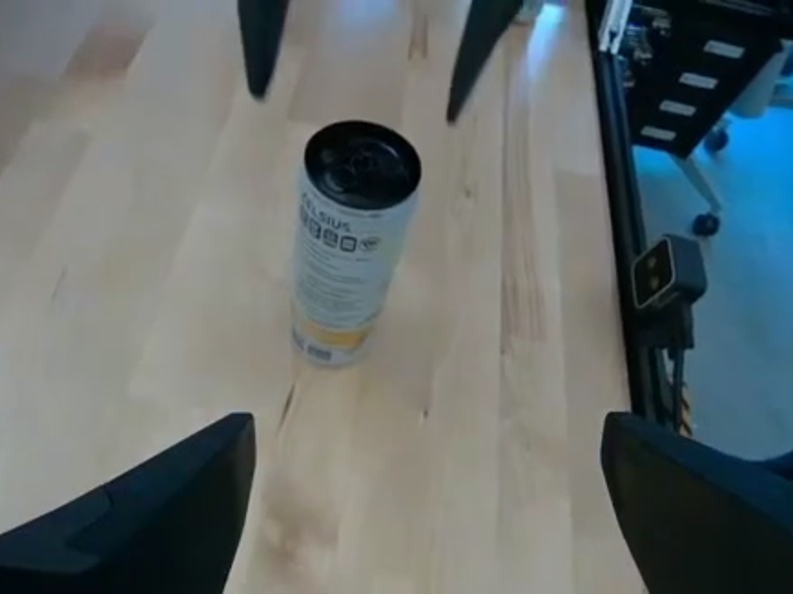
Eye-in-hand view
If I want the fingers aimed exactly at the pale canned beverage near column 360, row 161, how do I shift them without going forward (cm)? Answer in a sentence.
The alignment correction needed for the pale canned beverage near column 360, row 161 in the tool frame is 1.5 cm left and 3.8 cm up.

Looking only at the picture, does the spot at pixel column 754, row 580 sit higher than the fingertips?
No.

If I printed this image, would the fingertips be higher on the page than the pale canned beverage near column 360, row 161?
No.

